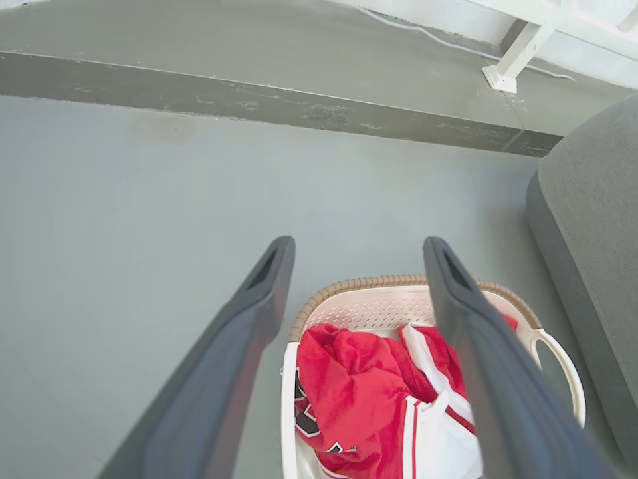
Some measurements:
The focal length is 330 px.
Q: Find the basket and give the pixel.
A: (388, 281)
Q: Where in the image do you see a raised floor step, and how far from the camera (in inches)?
A: (255, 100), 20.9 inches
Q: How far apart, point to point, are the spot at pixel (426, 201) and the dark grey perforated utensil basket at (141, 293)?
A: not in frame
